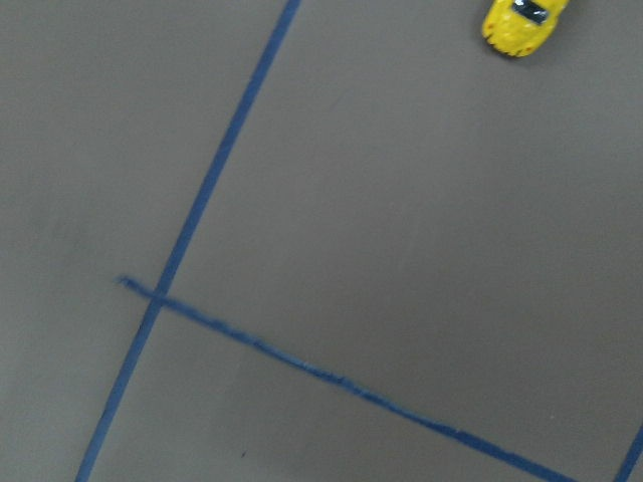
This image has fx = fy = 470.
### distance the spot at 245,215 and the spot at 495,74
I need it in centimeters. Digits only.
22.3

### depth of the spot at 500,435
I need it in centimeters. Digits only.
37.0

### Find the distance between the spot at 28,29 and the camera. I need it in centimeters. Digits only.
37.1

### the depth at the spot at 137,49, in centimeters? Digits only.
37.0

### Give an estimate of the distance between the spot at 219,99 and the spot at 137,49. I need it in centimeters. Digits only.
7.7

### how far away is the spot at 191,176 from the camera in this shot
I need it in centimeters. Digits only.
37.2

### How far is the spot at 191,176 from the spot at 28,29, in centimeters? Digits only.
17.6

